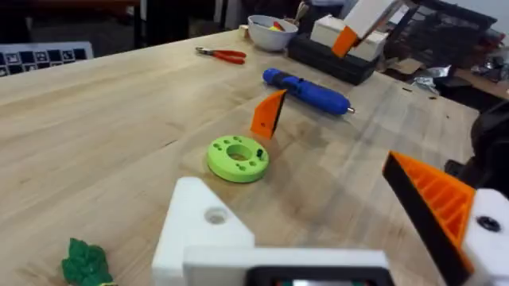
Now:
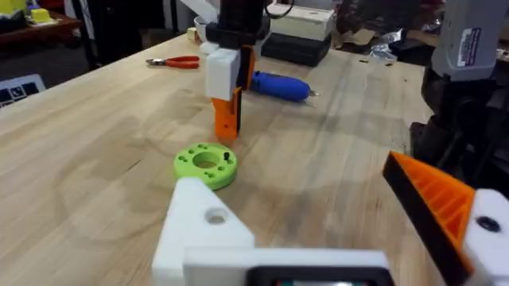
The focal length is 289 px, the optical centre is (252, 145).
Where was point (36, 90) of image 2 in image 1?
[85, 57]
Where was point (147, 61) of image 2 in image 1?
[196, 49]
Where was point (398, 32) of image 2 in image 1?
[446, 69]
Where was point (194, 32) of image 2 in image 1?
[245, 30]
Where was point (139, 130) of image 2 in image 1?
[180, 111]
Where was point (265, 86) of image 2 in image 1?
[306, 94]
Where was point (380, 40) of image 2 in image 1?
[425, 73]
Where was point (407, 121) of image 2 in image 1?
[443, 157]
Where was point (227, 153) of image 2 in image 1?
[260, 150]
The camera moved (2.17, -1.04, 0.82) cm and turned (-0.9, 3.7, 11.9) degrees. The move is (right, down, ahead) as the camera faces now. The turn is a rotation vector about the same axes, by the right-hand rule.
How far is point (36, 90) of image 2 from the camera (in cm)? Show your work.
Same point in image 1: (85, 57)
Lens distortion: small
Corrected for the turn = (85, 57) rotated by (0.9, -3.7, -11.9) degrees = (42, 88)
Disparity in x = 42 - 36 = 6 px, too small to triangulate
Depth by eye ≈ 133.3 cm
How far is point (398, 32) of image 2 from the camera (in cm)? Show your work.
Same point in image 1: (446, 69)
Lens distortion: small
Corrected for the turn = (446, 69) rotated by (0.9, -3.7, -11.9) degrees = (402, 32)
Disparity in x = 402 - 398 = 4 px, too small to triangulate
Depth by eye ≈ 146.4 cm
